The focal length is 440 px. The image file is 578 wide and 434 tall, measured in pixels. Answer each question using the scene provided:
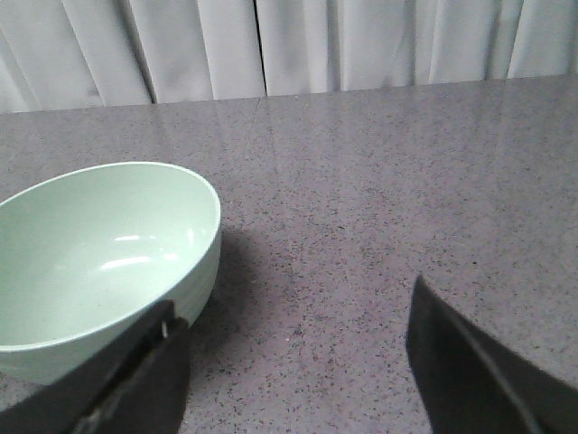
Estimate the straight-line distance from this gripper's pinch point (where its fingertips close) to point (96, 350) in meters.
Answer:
0.183

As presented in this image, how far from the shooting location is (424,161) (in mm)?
537

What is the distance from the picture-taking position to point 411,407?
29.5 centimetres

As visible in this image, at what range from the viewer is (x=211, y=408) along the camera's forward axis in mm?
307

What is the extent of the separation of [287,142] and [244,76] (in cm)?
18.9

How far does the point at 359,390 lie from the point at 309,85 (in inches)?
21.51

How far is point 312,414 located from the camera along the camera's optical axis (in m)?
0.297

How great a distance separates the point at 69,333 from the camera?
35.3 centimetres

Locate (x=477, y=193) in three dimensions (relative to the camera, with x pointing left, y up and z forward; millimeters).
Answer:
(-203, 14, 476)

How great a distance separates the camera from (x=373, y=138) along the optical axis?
1.953 ft

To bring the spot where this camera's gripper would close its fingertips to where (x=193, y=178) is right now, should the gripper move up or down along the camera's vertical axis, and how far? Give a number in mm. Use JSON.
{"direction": "up", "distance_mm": 55}

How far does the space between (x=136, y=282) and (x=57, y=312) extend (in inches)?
2.54

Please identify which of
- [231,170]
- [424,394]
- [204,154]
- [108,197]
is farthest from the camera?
[204,154]

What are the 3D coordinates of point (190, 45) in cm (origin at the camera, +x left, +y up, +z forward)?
(15.4, 25.8, 71.7)

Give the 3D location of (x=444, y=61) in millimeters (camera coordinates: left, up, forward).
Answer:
(-247, 227, 699)

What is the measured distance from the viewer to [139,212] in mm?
412

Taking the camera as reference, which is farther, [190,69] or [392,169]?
[190,69]

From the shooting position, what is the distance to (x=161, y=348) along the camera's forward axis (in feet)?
0.318

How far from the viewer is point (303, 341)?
13.51 inches

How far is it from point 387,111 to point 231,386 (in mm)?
472

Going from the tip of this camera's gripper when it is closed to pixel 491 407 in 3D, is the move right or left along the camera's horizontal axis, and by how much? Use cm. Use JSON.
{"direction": "right", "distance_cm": 3.0}

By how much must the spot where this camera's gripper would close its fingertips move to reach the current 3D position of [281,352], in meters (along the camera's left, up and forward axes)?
(0.007, -0.078, 0.221)

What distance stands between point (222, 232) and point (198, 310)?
15.5cm

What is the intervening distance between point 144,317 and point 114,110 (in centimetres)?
73.1

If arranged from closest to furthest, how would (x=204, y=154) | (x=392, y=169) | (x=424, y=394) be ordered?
(x=424, y=394) → (x=392, y=169) → (x=204, y=154)

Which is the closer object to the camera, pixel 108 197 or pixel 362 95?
pixel 108 197

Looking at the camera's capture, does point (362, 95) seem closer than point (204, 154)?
No
